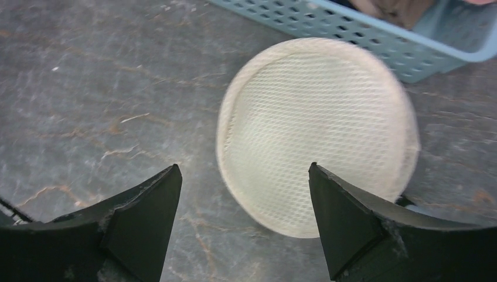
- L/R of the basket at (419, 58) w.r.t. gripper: right
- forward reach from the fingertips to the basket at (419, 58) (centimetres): 10
